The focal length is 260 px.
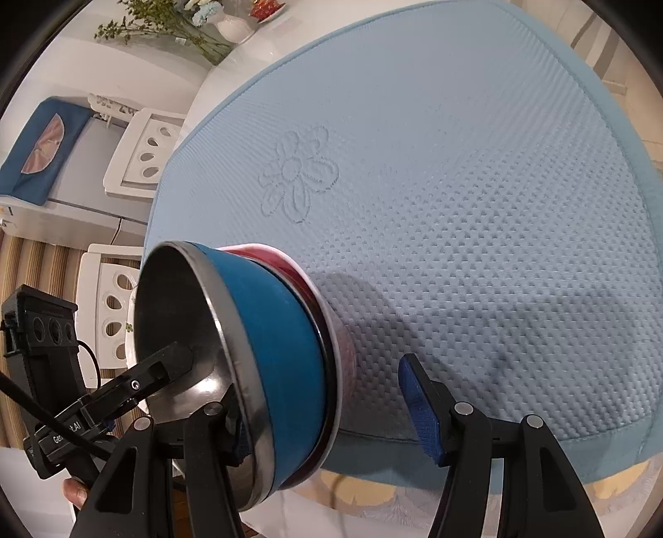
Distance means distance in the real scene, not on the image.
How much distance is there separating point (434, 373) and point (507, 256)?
0.074 m

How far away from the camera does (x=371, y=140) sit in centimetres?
16.3

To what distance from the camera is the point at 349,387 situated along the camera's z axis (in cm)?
13.7

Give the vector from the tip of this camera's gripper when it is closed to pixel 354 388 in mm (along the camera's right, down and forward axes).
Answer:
(11, 21, 17)

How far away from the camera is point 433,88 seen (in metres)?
0.137

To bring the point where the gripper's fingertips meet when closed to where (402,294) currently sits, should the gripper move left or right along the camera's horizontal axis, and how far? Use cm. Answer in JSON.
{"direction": "right", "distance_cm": 3.8}

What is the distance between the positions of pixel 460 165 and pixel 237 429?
172 mm

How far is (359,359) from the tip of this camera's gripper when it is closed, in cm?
2.5

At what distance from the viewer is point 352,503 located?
140 millimetres

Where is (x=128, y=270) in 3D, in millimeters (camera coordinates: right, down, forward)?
(-530, -61, 499)

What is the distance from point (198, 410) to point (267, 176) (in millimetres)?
216

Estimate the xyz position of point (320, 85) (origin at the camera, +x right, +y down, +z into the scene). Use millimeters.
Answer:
(-14, -221, 203)

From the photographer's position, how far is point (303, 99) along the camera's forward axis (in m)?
0.213

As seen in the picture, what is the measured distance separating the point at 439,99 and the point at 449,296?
0.144 metres

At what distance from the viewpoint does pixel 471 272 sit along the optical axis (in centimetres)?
12.0

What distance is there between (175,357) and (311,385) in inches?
3.42

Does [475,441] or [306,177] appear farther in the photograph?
[306,177]

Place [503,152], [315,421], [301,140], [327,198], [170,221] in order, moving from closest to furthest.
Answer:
1. [315,421]
2. [503,152]
3. [327,198]
4. [301,140]
5. [170,221]

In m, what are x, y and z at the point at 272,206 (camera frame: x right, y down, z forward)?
(-0.055, -0.077, 0.211)

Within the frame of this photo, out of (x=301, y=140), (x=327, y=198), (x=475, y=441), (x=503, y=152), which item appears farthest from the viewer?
(x=301, y=140)

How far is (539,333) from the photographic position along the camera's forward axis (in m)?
0.096

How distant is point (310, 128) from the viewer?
0.654 feet

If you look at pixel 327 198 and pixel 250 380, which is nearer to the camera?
pixel 250 380

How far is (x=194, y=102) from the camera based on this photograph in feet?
1.724

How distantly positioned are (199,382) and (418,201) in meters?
0.173

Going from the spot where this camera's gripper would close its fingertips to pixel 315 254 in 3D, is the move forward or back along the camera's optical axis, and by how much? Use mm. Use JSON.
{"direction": "forward", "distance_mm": 49}

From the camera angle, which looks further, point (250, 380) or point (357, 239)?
point (357, 239)
